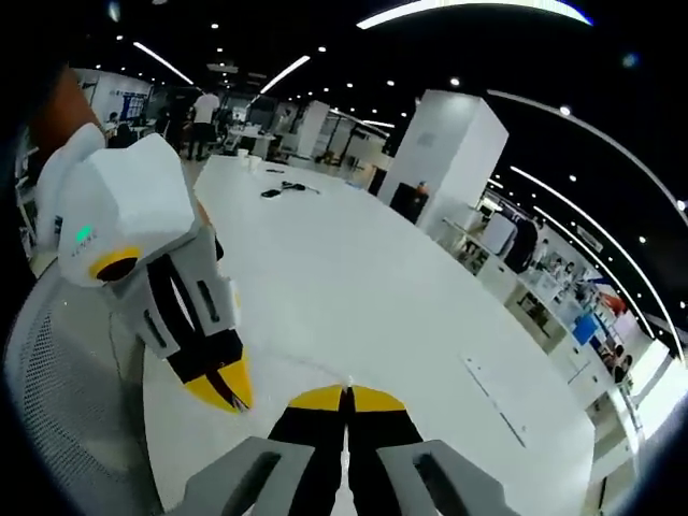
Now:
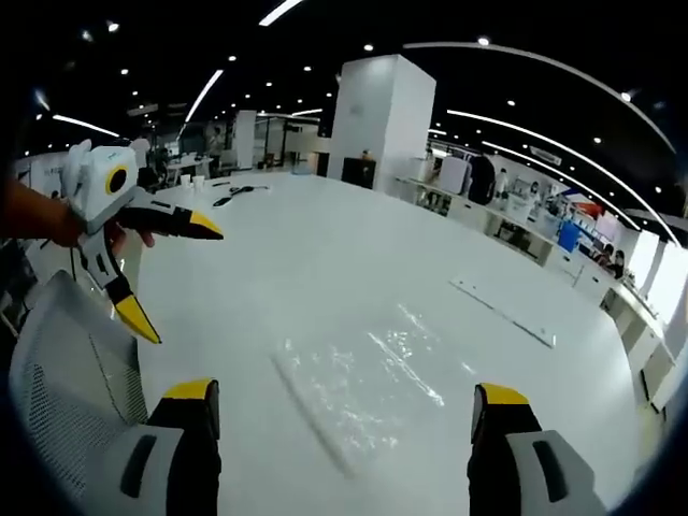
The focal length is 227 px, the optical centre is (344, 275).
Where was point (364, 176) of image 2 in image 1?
[413, 207]
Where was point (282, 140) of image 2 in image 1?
[346, 142]
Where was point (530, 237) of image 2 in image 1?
[549, 316]
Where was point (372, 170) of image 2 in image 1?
[422, 203]
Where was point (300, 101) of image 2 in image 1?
[374, 111]
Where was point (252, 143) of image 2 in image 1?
[316, 136]
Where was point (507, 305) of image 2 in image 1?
[502, 395]
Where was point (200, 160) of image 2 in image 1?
[263, 135]
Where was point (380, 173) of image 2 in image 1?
[428, 209]
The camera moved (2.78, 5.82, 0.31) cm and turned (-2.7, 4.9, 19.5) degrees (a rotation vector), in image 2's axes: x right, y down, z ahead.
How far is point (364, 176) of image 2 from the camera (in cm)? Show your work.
Same point in image 1: (413, 207)
Lens distortion: too large to triangulate
Depth by eye ≈ 246.5 cm
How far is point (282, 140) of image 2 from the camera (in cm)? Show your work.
Same point in image 1: (346, 142)
Lens distortion: too large to triangulate
Depth by eye ≈ 540.2 cm
